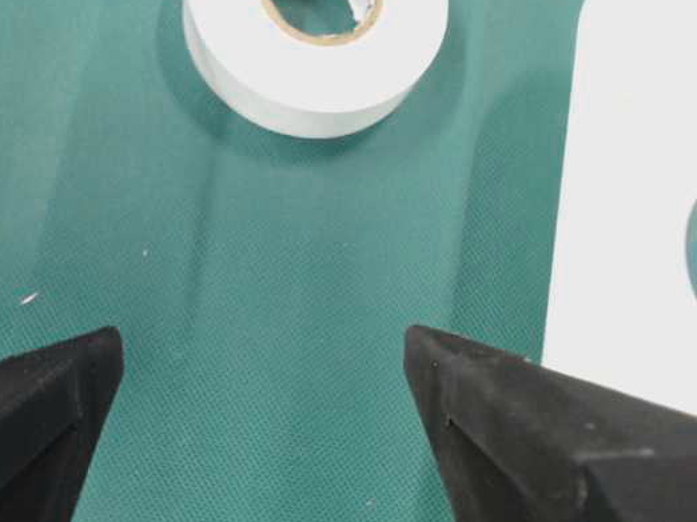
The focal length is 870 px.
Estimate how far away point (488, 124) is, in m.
0.266
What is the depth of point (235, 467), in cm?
23.3
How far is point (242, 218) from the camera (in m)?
0.248
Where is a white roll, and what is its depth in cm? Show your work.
Pixel: (313, 46)
Endpoints: (194, 62), (431, 62)
Size in pixels = 431 − 194 = 237 px
Physical size ≈ 6.8 cm
Distance from the camera = focal length × physical size / size in pixels = 870 × 6.8 / 237 = 25.0 cm
